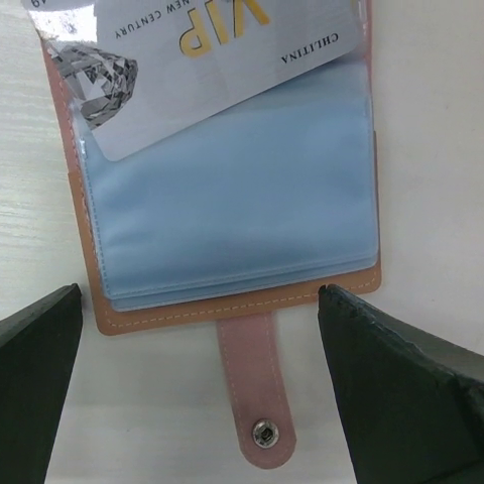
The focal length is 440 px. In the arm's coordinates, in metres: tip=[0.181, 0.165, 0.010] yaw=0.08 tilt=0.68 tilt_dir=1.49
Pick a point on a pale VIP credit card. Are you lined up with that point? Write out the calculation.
Pale VIP credit card: pixel (161, 61)
Where the gripper would land if it went straight down: (197, 292)
Error right in the picture ≈ -0.011 m
Error up in the picture ≈ 0.074 m
Picture right, in the arm's axes = (cos(yaw), sin(yaw)) = (cos(0.08), sin(0.08)) = (0.997, 0.080)
Picture up, in the arm's axes = (-sin(yaw), cos(yaw)) = (-0.080, 0.997)
Move = error right × picture right + error up × picture up = -0.011 × (0.997, 0.080) + 0.074 × (-0.080, 0.997) = (-0.017, 0.073) m
Goal = tip + move = (0.181, 0.165) + (-0.017, 0.073) = (0.164, 0.238) m
Distance to move = √((-0.017)² + 0.073²) = 0.075 m
Lined up (within 0.02 m)? 0.075 ≥ 0.02, so no
